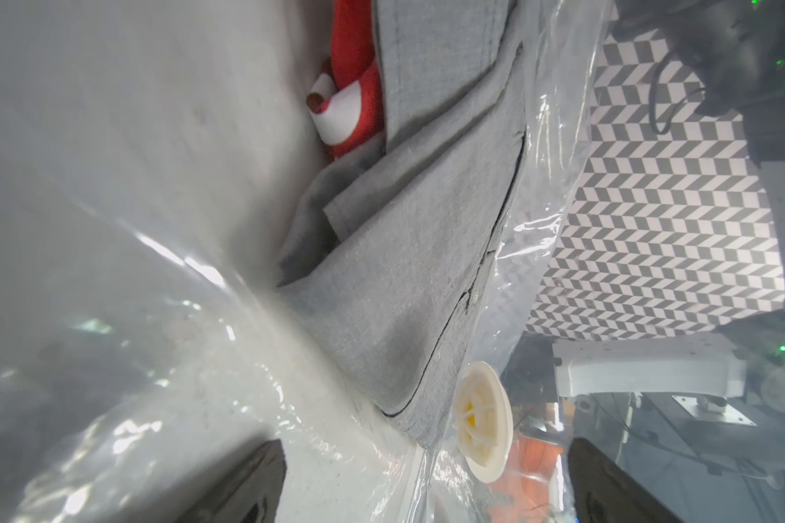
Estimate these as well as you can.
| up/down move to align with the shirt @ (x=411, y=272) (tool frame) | up: 3.9 centimetres |
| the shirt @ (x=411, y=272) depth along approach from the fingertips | 2.9 centimetres |
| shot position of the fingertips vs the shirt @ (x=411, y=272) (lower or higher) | lower |
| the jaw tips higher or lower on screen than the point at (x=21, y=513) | higher |
